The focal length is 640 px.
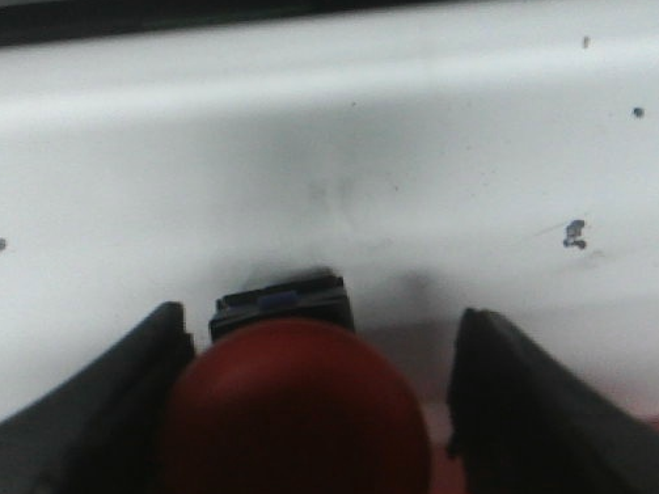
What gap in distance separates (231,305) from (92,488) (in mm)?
58

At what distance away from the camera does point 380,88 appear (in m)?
0.17

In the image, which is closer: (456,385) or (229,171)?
(456,385)

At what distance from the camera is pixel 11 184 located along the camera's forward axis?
164 millimetres

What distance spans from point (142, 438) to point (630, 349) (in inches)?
4.93

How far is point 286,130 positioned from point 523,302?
7.5cm

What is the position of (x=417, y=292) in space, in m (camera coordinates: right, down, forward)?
(0.022, 0.012, 0.165)

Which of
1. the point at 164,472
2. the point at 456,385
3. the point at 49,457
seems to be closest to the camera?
the point at 49,457

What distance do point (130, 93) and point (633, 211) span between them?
0.13 m

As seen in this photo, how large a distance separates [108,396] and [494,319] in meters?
0.06

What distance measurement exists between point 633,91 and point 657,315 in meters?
0.06

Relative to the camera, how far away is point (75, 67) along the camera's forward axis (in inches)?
6.46

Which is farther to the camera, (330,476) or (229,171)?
(229,171)

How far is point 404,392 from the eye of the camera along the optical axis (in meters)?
0.10

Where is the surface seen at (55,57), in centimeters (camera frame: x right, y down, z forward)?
(-7.0, -4.9, 16.4)

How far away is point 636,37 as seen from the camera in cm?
16.6

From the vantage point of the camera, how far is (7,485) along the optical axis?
6.7 cm

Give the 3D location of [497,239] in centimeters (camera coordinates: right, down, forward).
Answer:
(4.3, -0.2, 16.6)

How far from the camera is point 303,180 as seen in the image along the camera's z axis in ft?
0.54

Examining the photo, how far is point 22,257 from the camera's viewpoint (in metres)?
0.17

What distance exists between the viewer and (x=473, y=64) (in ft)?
0.54

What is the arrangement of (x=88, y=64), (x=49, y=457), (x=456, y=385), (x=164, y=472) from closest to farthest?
(x=49, y=457) → (x=164, y=472) → (x=456, y=385) → (x=88, y=64)
